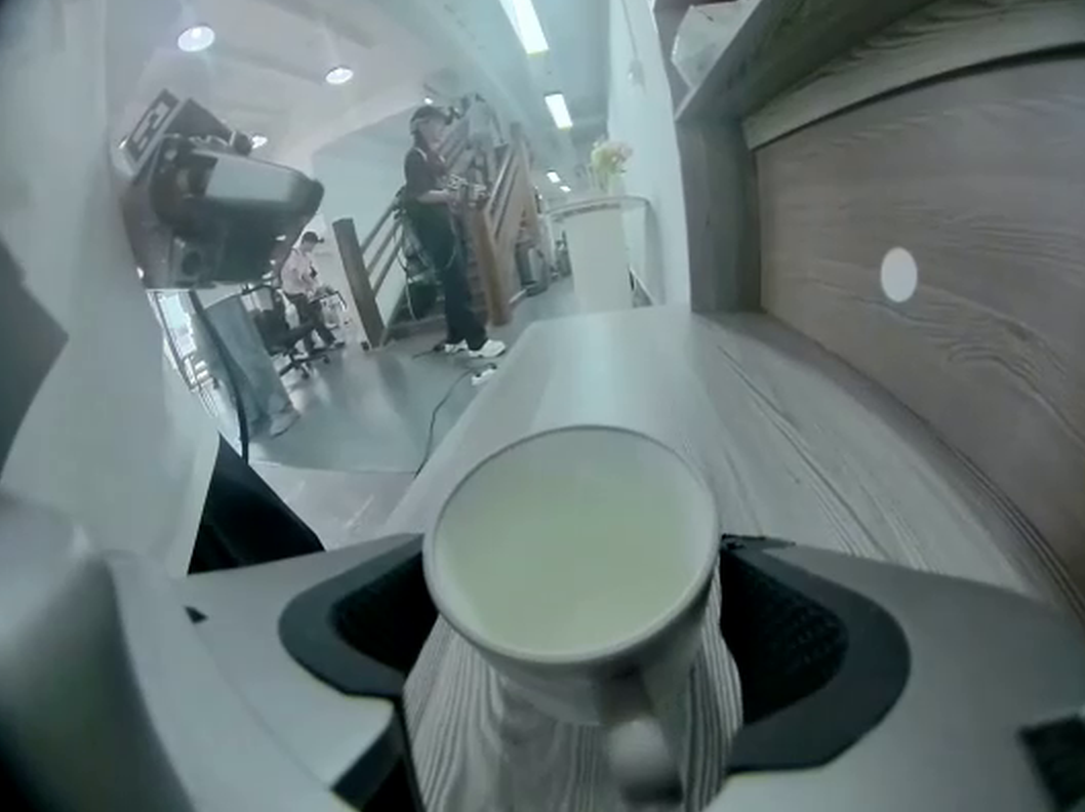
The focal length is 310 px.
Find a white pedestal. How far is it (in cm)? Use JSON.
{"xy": [595, 234], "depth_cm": 139.2}
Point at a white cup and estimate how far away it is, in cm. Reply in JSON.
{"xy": [571, 556], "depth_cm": 8.3}
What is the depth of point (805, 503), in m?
0.16
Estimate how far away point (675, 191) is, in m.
0.99
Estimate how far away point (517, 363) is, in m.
0.46
